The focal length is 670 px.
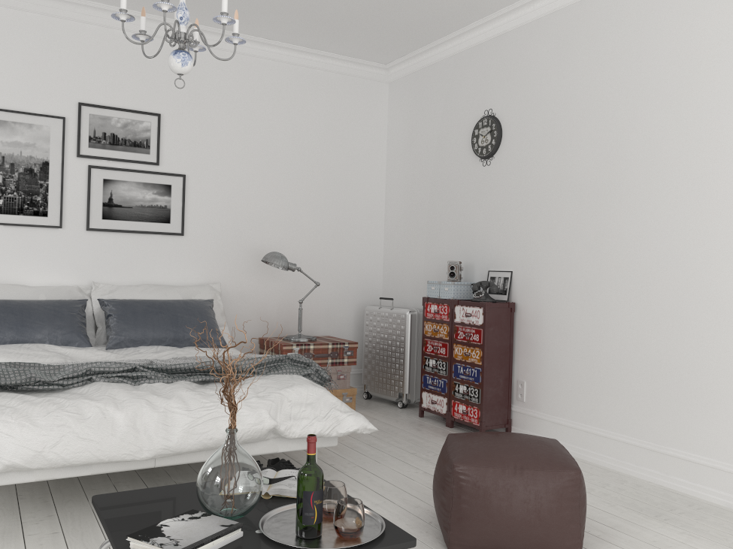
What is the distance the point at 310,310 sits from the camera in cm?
589

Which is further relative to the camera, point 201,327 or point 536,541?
point 201,327

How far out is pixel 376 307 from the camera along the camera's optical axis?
18.9ft

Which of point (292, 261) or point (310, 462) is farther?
point (292, 261)

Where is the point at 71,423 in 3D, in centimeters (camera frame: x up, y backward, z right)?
(-62, -280, -123)

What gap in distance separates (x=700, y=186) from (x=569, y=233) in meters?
0.92

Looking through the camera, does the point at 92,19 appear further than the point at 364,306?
No

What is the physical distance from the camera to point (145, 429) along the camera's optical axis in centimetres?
293

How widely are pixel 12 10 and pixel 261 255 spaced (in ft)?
8.27

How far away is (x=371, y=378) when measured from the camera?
227 inches

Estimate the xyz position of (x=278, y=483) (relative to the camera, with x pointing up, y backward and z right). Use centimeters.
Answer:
(-75, -239, -31)

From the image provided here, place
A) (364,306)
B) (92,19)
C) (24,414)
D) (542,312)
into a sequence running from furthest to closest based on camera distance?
(364,306) > (92,19) > (542,312) > (24,414)

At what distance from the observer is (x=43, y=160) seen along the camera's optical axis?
15.7 ft

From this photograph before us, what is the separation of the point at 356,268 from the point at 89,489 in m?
3.29

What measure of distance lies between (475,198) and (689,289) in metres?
1.91

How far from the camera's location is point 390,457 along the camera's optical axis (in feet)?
13.2

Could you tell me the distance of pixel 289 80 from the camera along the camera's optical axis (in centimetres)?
574

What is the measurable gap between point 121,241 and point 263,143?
1.43 metres

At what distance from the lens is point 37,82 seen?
4.77 meters

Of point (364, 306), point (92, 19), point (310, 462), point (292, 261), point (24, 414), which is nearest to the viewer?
point (310, 462)

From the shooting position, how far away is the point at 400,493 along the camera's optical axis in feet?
11.1

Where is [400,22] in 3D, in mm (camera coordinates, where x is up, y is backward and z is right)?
(1924, -5087, 258)

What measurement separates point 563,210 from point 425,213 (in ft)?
5.10
